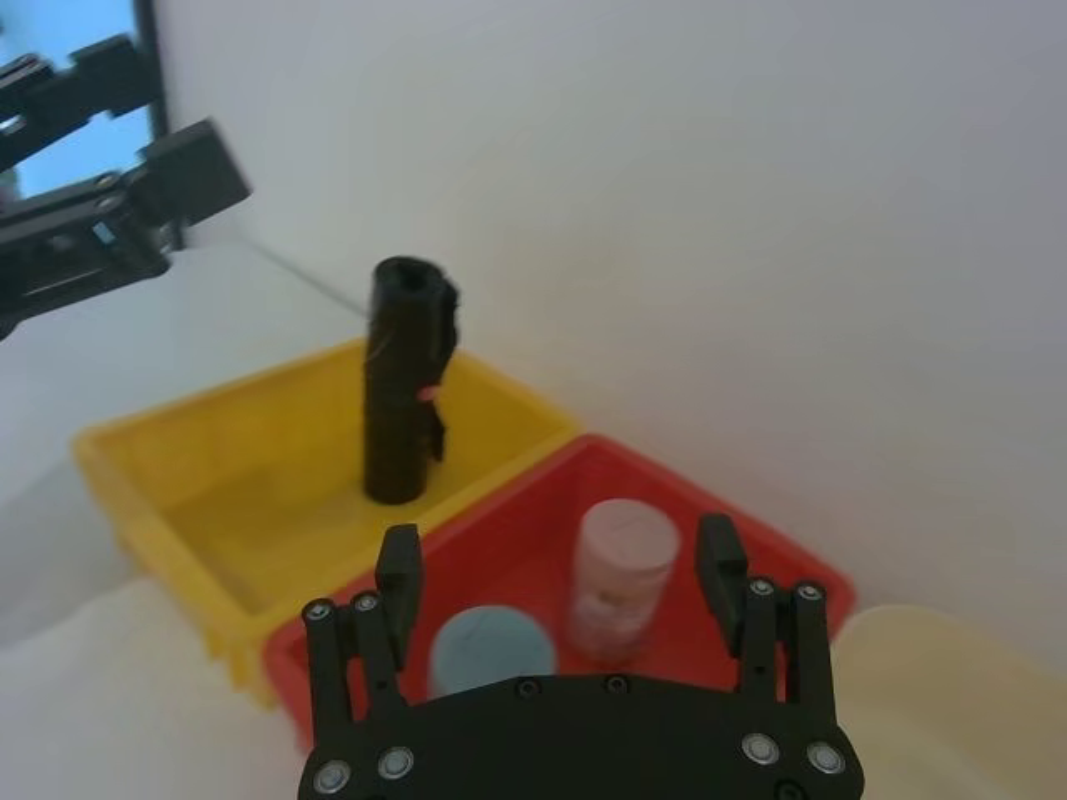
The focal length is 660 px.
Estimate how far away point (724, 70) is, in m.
0.351
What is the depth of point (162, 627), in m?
0.340
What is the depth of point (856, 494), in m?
0.396
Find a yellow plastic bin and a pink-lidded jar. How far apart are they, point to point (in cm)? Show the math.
Yellow plastic bin: at (227, 487), depth: about 42.7 cm
Pink-lidded jar: at (627, 540), depth: about 32.7 cm
Offset across the image: about 24.6 cm
Depth offset = 42.7 - 32.7 = 10.0 cm
Distance = sqrt(offset across the image^2 + depth offset^2) = sqrt(24.6^2 + 10.0^2) = 26.6 cm
